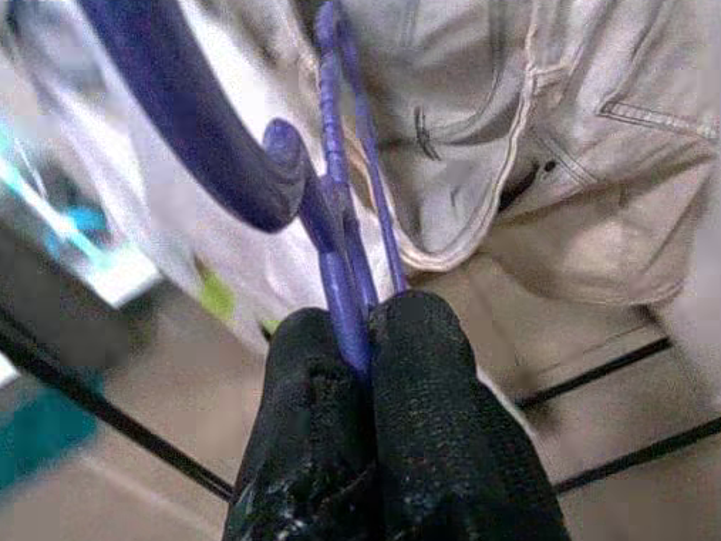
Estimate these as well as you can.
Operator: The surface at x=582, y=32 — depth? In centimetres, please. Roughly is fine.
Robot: Approximately 28 cm
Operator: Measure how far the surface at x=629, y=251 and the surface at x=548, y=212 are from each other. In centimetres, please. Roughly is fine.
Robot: Approximately 8 cm
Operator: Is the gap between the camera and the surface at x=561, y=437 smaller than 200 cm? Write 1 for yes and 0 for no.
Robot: 1
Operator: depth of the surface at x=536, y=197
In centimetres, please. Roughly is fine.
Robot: Approximately 35 cm
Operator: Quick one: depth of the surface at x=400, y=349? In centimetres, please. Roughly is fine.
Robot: Approximately 7 cm
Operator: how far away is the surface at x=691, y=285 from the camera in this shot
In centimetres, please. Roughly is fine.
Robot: Approximately 49 cm
